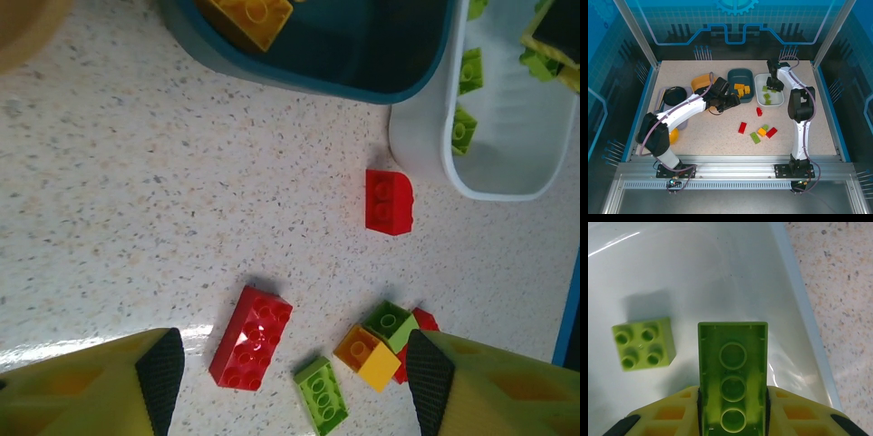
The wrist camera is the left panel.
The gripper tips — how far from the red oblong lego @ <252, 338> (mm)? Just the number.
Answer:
147
